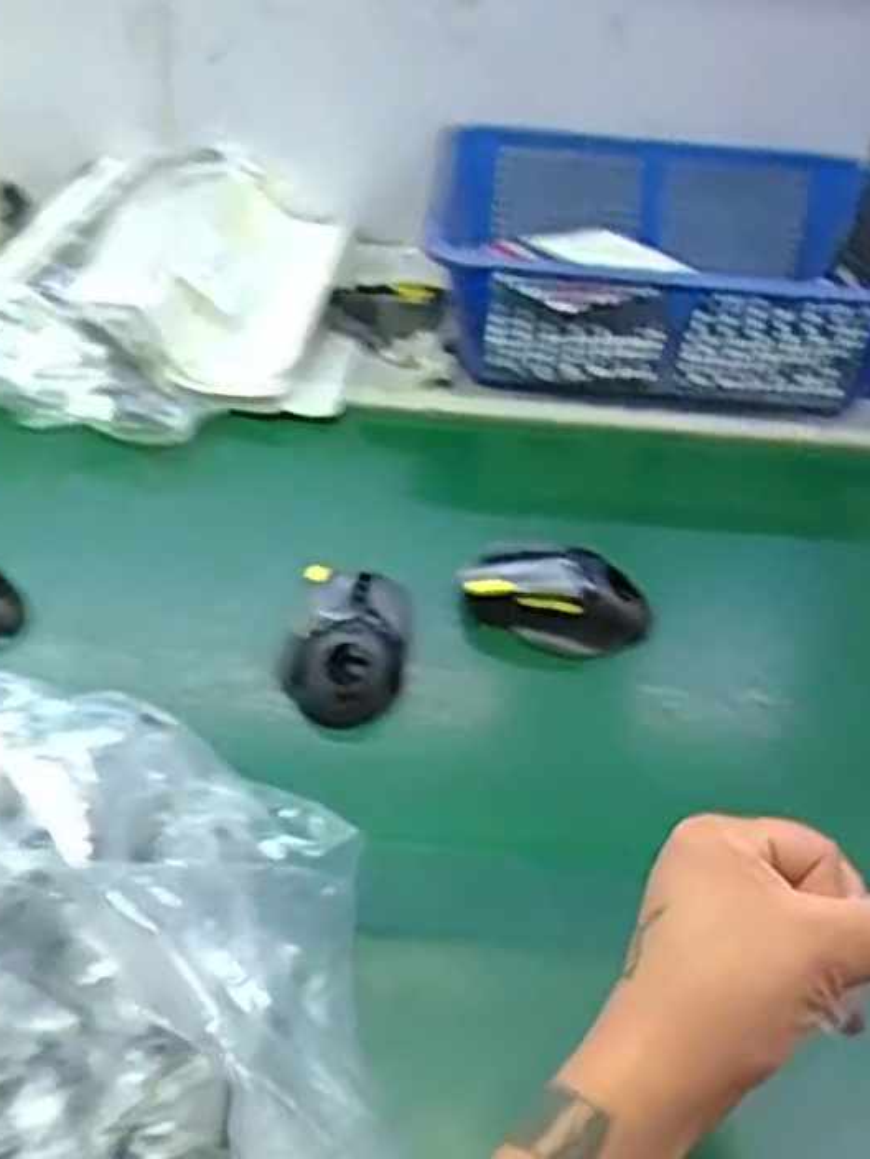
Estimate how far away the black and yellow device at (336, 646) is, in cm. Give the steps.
Endpoints: (344, 571), (344, 730)
Physical span ≈ 9.3 cm
Span in pixels = 730 − 571 = 159 px
Focal length ≈ 1210 px
Depth = focal length × physical span / span in pixels = 1210 × 9.3 / 159 = 70.8 cm
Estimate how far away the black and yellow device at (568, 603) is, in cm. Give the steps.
Endpoints: (461, 605), (651, 606)
Physical span ≈ 11.6 cm
Span in pixels = √((651 − 461)² + (606 − 605)²) = 190 px
Depth = focal length × physical span / span in pixels = 1210 × 11.6 / 190 = 73.9 cm
